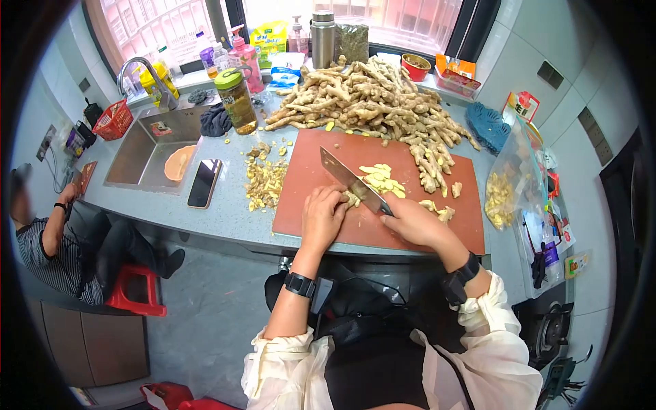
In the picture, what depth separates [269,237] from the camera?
45.0 centimetres

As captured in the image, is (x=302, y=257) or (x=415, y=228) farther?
(x=302, y=257)

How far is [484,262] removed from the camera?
45.2 centimetres

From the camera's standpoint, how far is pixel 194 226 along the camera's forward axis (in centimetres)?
45.5

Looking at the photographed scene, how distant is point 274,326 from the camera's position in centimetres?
31.1

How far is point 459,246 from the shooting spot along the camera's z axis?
29.6 cm

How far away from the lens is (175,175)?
0.74 meters

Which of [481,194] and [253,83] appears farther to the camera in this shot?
[253,83]

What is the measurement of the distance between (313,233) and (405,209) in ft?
0.58

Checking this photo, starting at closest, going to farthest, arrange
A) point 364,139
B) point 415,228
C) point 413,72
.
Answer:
1. point 415,228
2. point 364,139
3. point 413,72

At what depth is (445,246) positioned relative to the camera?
297 millimetres

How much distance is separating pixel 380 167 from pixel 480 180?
1.121 feet

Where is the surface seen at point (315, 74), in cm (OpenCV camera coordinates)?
(-4.1, -38.8, 56.1)

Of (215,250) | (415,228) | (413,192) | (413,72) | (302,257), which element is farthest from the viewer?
(215,250)

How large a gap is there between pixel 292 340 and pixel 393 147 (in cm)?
50.9

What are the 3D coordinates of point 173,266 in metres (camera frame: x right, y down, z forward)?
(-1.103, 0.469, 1.133)

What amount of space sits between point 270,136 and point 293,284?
412 mm

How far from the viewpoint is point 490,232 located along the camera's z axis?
0.45 meters

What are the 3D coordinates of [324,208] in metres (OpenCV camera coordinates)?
(-0.009, 0.015, 0.396)

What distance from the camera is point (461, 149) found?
1.865 feet

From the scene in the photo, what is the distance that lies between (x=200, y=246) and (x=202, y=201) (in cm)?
93.5

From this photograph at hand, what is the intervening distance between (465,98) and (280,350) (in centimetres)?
98.7

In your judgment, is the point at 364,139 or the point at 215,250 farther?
the point at 215,250
